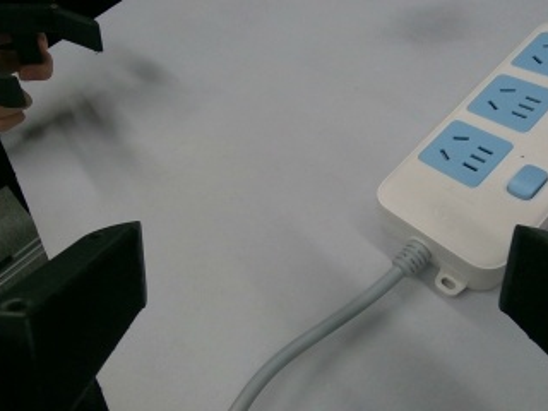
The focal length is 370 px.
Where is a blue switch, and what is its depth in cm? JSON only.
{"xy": [530, 178], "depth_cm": 17.1}
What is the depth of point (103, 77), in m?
0.409
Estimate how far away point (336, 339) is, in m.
0.187
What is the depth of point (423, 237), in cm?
17.7
